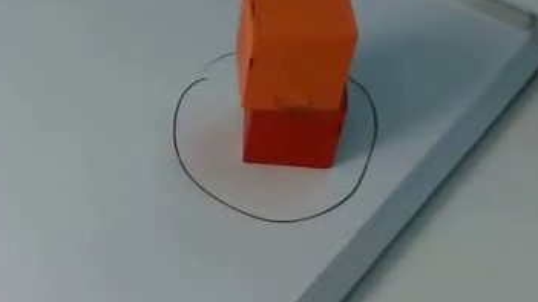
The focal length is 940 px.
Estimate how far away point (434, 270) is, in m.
0.487
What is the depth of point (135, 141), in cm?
54.3
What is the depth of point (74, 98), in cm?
56.6
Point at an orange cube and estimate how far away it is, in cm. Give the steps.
Location: (299, 34)
Opposite edges: (238, 38), (356, 41)
Span in pixels = sqrt((356 - 238)**2 + (41 - 38)**2) = 118 px
Real span ~ 6.2 cm
Distance = focal length * real span / span in pixels = 940 * 6.2 / 118 = 49.4 cm
